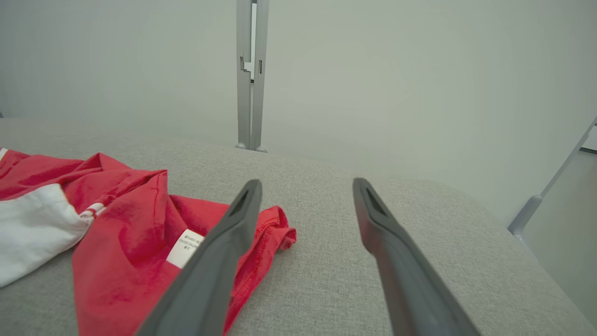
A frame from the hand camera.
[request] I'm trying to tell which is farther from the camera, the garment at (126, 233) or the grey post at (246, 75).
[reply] grey post
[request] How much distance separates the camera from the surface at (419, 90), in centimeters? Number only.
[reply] 62.7
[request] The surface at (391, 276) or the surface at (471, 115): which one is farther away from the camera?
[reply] surface at (471, 115)
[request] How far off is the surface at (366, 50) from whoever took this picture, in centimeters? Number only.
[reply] 59.6
